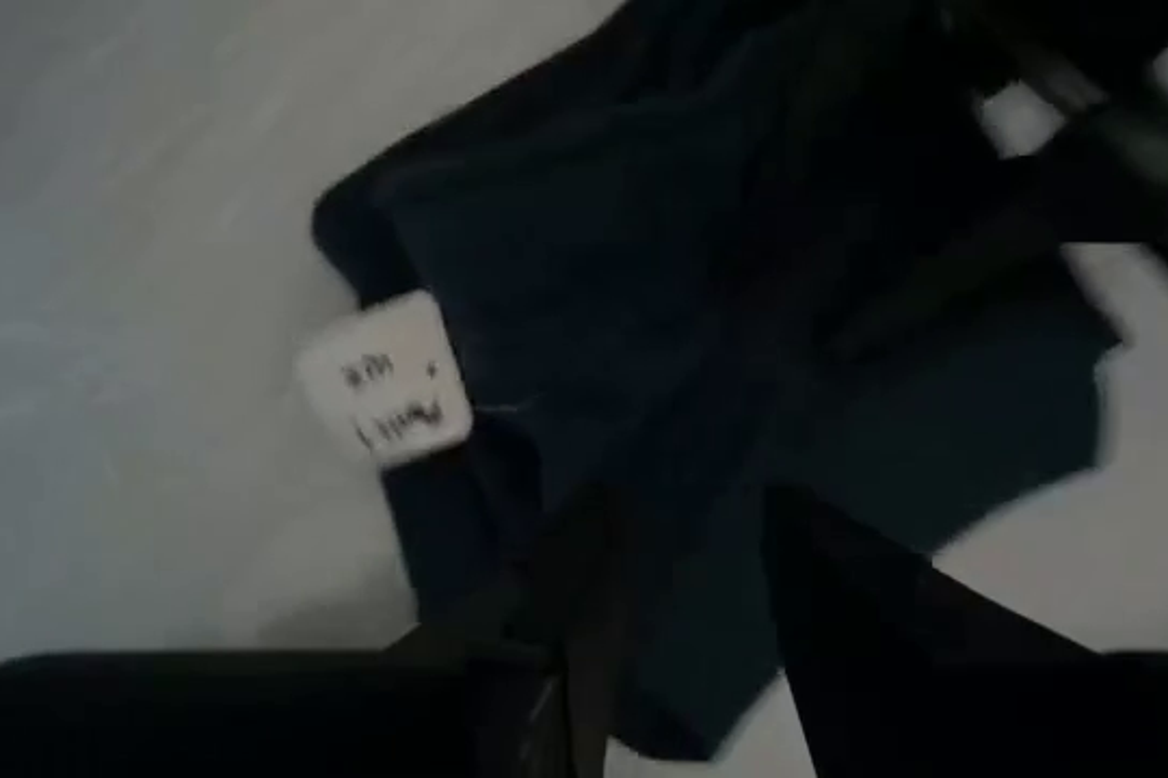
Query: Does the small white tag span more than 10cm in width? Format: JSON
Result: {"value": false}
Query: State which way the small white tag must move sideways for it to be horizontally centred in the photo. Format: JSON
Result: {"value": "right"}
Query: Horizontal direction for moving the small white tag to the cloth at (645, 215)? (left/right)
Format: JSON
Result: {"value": "right"}
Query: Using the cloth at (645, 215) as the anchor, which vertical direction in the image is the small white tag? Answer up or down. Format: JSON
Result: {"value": "down"}
